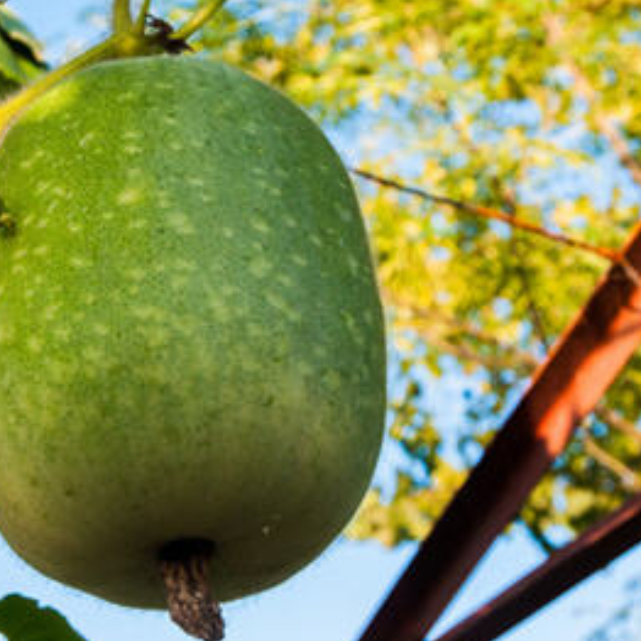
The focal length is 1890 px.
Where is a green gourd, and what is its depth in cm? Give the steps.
Position in the image: (170, 336)
Edge pixels: (160, 57), (189, 629)
Apparent size = sqrt((189 - 160)**2 + (629 - 57)**2) = 573 px
True size ~ 26.5 cm
Distance from the camera = focal length * true size / apparent size = 1890 * 26.5 / 573 = 87.4 cm
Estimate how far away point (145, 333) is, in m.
0.850
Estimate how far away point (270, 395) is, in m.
0.849
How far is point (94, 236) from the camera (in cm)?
88.4
